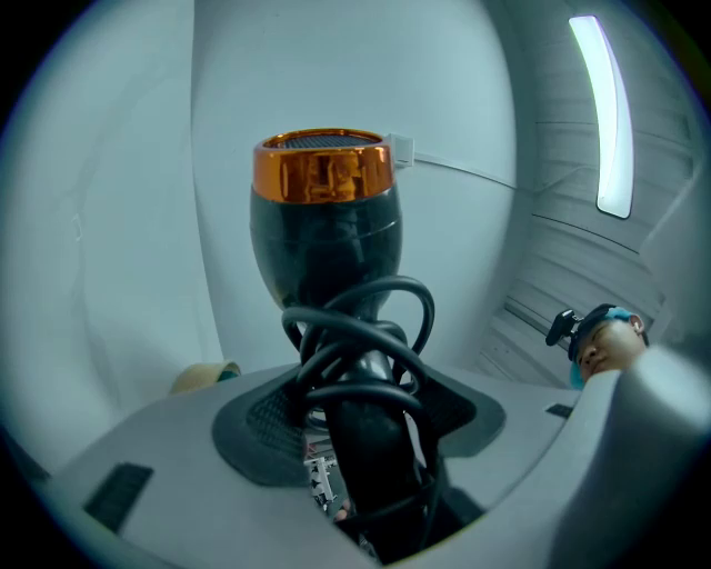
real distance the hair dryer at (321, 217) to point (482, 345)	77 in.
